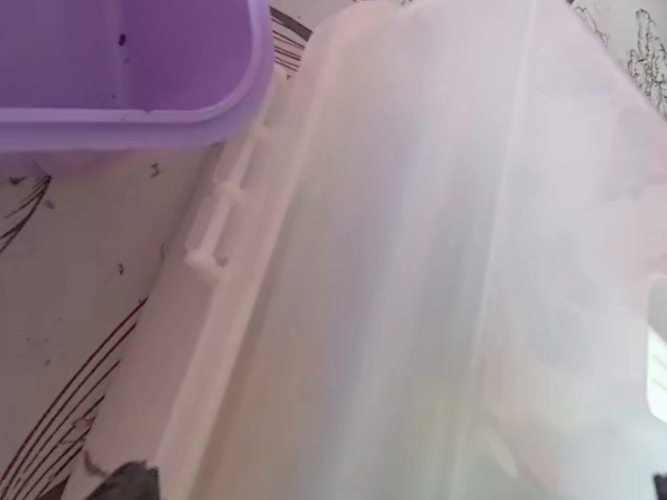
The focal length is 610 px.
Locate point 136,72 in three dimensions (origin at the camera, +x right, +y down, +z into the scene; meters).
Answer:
(-0.060, -0.052, 0.193)

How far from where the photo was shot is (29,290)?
180 millimetres

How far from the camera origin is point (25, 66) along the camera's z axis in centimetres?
18.2

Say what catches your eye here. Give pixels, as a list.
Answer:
- white toolbox (419,233)

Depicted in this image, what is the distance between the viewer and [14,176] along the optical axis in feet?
0.59

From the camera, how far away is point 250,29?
0.14 m

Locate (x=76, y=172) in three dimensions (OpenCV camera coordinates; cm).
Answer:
(-7.4, -2.2, 18.9)

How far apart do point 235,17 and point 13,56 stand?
76 mm

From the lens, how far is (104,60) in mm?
195

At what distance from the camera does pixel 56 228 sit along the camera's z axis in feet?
0.61

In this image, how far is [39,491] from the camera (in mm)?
179

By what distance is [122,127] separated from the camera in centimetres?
12.3
